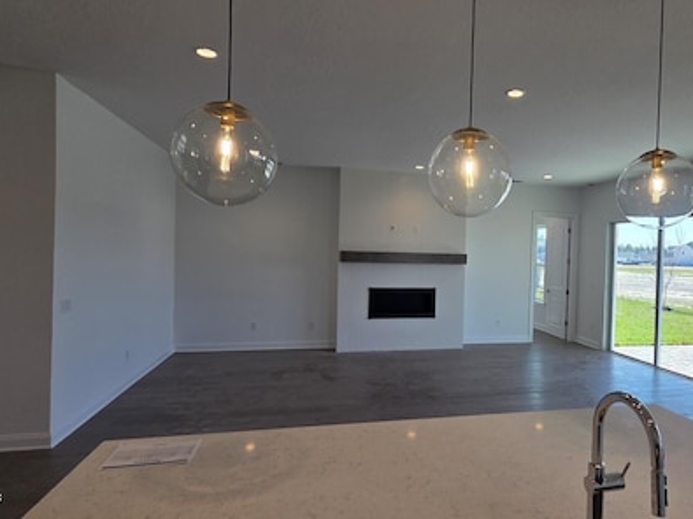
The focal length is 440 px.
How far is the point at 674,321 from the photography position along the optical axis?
5.46m

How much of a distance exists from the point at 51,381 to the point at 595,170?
258 inches

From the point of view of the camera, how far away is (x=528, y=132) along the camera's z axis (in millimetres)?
4220

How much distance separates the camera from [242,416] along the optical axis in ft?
14.4

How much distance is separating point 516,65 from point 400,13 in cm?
95

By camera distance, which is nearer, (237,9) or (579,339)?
(237,9)

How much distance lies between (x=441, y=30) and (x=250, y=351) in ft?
18.8

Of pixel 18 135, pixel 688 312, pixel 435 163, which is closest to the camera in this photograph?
pixel 435 163

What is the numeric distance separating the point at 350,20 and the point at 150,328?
489 cm

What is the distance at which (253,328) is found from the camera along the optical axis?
7.24 m

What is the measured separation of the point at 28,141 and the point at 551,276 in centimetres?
783

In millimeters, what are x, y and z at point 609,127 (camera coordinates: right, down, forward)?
(2550, -1290, 3826)

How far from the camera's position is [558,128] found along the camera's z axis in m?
4.03

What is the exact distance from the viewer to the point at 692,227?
5108 millimetres

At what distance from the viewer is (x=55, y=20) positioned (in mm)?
2855

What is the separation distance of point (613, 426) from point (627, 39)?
2.14 metres

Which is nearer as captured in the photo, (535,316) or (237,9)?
(237,9)

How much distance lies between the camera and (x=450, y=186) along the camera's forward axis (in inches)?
72.8

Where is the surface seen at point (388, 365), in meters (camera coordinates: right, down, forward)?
(0.63, 1.48, 6.08)

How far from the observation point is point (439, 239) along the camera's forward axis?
7.04 m

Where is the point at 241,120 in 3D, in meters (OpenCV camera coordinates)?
(-0.38, -0.53, 1.78)

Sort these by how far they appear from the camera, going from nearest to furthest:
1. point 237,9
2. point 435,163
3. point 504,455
point 504,455, point 435,163, point 237,9
